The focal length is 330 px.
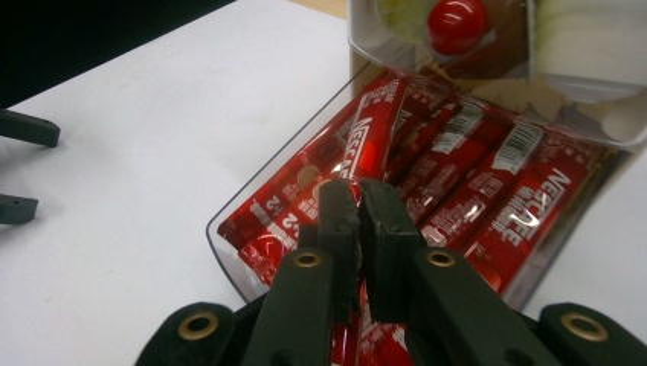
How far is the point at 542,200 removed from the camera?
0.132 meters

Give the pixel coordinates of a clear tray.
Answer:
[229,229]

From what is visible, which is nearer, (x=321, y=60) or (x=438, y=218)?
(x=438, y=218)

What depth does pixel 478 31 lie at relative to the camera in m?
0.099

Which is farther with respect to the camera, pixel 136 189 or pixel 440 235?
pixel 136 189

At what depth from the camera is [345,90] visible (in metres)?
0.181

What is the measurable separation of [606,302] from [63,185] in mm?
379

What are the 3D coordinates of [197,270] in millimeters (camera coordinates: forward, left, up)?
(210, 79, -56)

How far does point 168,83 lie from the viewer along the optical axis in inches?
13.71

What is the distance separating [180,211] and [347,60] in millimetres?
223

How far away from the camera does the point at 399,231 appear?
0.245 feet

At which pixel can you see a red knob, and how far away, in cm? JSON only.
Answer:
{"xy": [457, 19], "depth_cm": 9.8}

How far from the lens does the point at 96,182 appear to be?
10.50 inches

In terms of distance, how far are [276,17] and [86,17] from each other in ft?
0.844

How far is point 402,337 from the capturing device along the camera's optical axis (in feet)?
0.397

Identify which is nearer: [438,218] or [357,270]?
[357,270]

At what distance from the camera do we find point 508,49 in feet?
0.350

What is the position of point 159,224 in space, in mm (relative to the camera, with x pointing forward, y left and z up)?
(234, 116, -30)

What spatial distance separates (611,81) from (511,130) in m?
0.058
